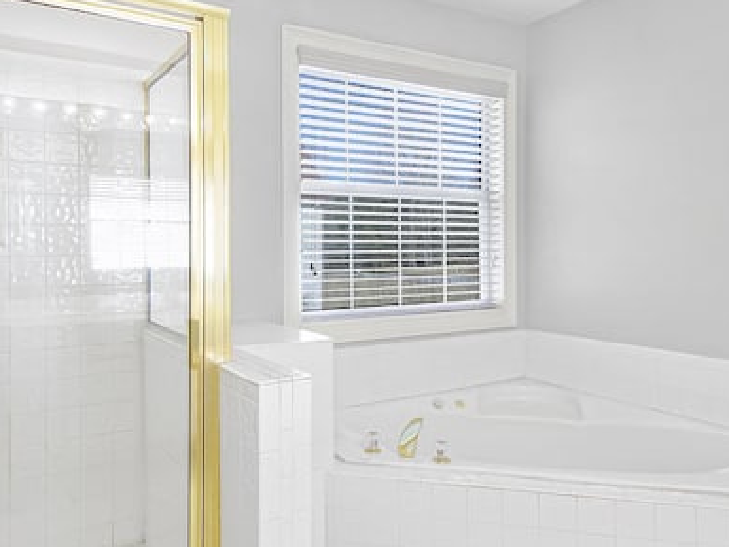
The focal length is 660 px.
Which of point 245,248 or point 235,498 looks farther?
point 245,248

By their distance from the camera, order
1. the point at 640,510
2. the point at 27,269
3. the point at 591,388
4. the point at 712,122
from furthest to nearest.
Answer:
the point at 591,388
the point at 712,122
the point at 640,510
the point at 27,269

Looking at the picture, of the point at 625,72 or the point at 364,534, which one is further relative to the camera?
the point at 625,72

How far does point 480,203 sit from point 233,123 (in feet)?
4.75

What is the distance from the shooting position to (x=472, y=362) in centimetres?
343

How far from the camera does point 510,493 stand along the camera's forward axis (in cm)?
212

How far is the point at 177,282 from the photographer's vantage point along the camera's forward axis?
1.82m

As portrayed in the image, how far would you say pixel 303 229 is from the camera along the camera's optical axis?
9.85 ft

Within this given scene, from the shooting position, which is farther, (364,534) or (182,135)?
(364,534)

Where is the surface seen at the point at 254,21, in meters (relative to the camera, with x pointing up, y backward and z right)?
(1.07, -2.79, -0.47)

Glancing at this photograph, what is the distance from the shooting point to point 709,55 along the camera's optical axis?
2759 millimetres

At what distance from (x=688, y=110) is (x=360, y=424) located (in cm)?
196

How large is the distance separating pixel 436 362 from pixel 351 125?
4.05 ft

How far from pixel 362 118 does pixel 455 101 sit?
0.60m

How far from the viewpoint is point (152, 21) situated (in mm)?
1760

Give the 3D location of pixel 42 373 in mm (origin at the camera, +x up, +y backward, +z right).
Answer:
(-255, -1680, -820)

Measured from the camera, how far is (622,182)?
315 cm

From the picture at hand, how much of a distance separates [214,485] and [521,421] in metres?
1.68

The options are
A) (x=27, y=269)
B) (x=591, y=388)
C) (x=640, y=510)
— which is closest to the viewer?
(x=27, y=269)

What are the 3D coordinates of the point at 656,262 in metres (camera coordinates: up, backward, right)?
(0.05, -3.02, 1.33)

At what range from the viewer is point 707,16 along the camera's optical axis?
2.76 metres

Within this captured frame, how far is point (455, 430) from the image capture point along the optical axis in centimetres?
310

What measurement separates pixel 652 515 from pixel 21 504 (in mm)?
1769
